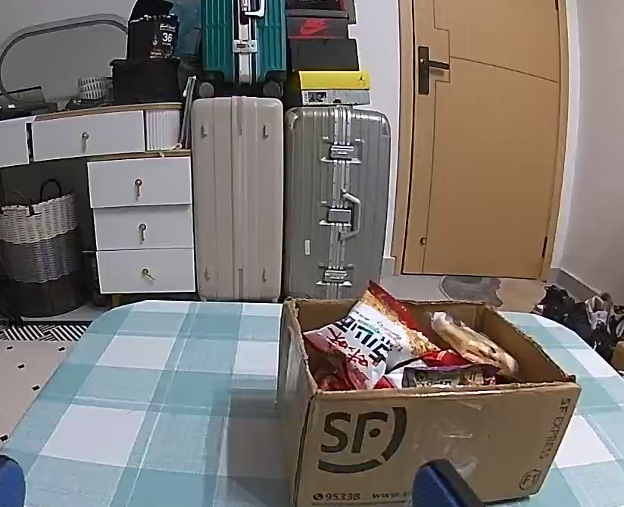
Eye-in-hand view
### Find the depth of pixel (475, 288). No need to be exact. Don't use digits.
Two hundred thirty-eight centimetres

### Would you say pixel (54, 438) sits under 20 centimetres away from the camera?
Nope

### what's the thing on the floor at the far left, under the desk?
It's a two-tone woven basket, pale on top and dark grey below, with dark handles.

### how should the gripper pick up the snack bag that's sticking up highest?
Pinch it gently by a loose edge or corner and lift slowly so the contents don't get crushed.

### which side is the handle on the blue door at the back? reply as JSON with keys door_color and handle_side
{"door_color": "light wood/tan, not blue", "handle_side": "left"}

